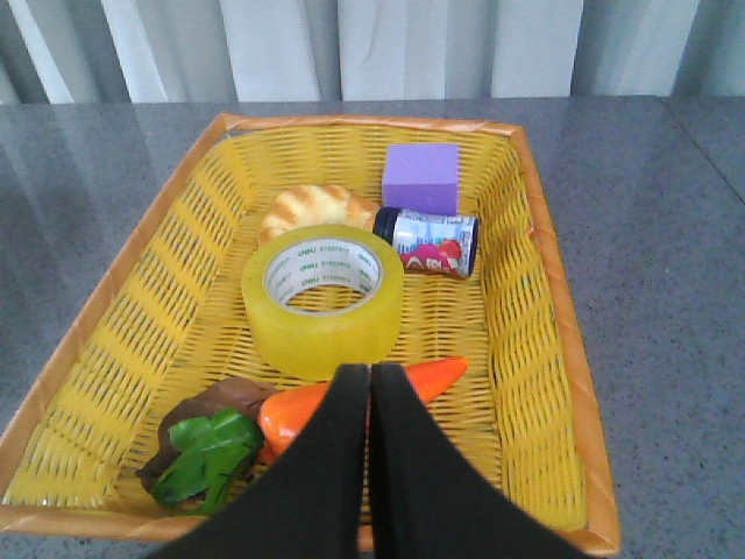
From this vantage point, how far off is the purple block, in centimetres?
The camera is 44.7 centimeters from the purple block.

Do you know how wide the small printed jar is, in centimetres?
roughly 4.4 centimeters

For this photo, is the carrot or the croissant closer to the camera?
The carrot sits closer.

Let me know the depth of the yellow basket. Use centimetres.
39.3 centimeters, roughly.

